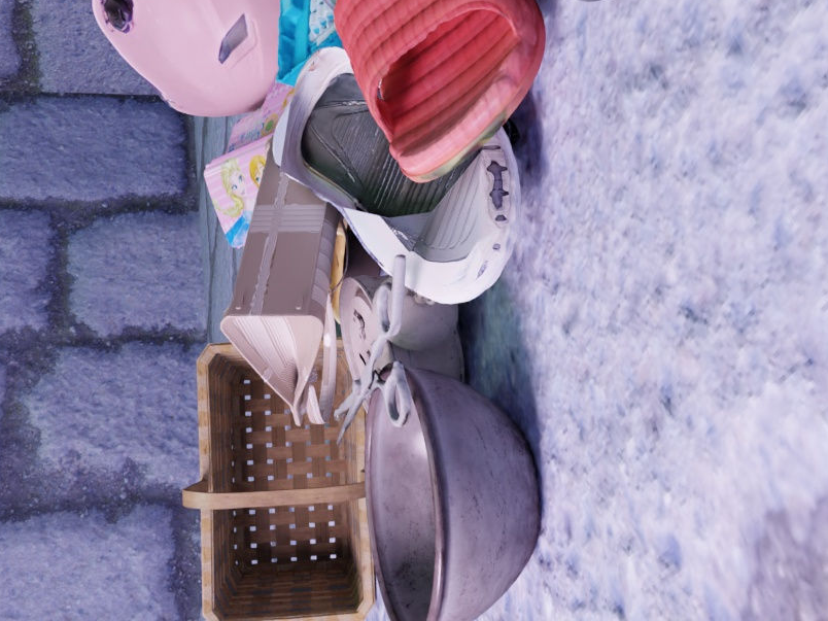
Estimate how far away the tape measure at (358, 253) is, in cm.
75.7
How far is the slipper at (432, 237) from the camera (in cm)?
55.9
